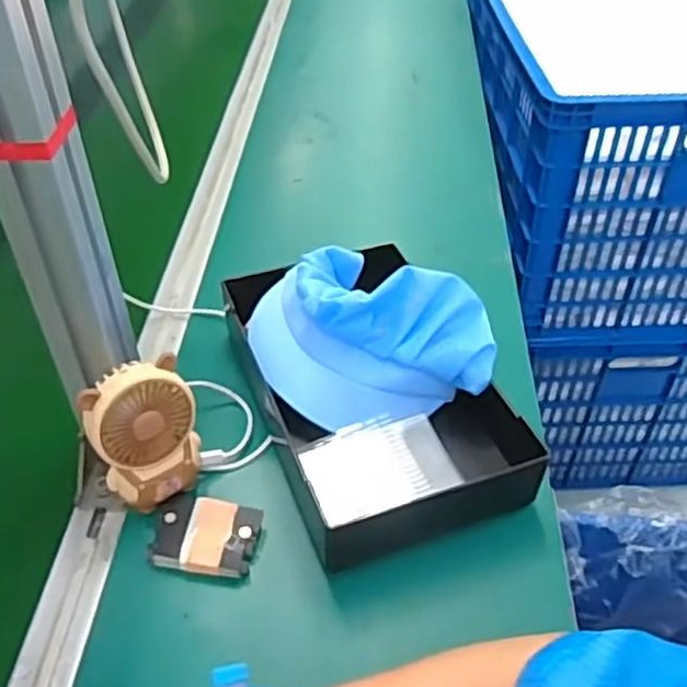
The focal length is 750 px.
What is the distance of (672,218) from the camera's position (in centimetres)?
108.2

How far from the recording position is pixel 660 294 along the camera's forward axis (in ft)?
3.934

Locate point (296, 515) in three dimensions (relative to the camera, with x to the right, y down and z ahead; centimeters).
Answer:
(-3.4, 12.5, 54.6)

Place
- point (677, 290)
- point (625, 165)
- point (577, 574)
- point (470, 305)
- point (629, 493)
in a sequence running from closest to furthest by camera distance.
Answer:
point (470, 305), point (577, 574), point (629, 493), point (625, 165), point (677, 290)

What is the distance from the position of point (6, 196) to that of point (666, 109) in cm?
83.4

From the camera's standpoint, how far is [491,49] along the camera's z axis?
126.1 centimetres

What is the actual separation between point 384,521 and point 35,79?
0.356 meters

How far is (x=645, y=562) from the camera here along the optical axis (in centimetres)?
70.1

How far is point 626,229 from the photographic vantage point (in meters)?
1.084

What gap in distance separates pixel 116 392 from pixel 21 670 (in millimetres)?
177

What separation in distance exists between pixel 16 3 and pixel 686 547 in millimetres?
696

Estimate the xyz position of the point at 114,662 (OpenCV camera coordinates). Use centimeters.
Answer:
(-13.9, 19.2, 45.7)

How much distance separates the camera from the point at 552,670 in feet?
1.246

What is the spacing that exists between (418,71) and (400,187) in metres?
0.331

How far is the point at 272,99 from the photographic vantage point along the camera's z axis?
1060 millimetres

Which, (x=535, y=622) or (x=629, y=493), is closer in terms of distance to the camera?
(x=535, y=622)

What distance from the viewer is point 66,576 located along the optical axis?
0.512 meters

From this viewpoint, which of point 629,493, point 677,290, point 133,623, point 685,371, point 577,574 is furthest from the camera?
point 685,371

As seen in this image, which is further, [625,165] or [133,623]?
[625,165]

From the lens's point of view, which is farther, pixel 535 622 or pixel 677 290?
pixel 677 290

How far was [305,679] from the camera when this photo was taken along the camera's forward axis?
459 mm

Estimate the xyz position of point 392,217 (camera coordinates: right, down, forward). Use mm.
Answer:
(58, -148, 870)

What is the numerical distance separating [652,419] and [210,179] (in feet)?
3.185
